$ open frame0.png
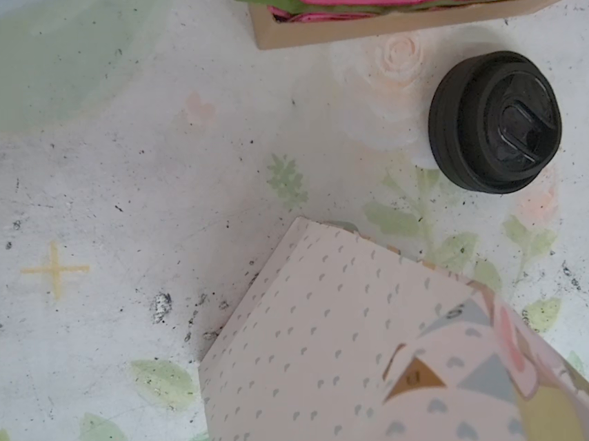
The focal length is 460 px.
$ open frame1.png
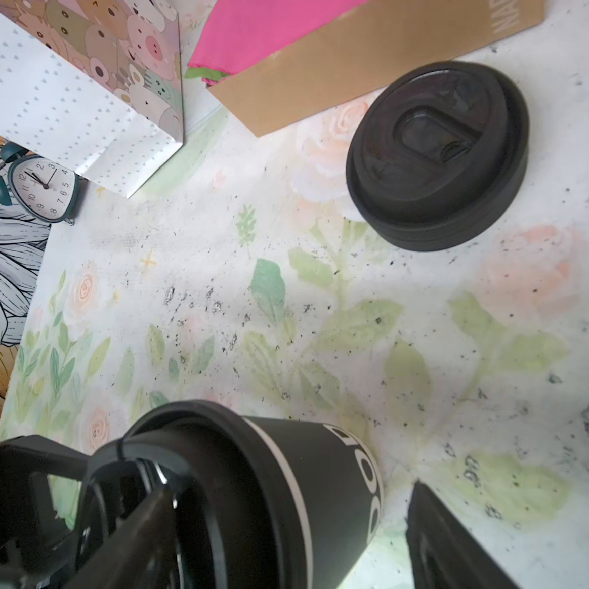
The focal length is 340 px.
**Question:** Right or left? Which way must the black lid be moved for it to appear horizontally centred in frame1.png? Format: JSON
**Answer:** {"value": "left"}

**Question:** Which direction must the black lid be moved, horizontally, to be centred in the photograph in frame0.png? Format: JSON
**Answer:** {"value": "left"}

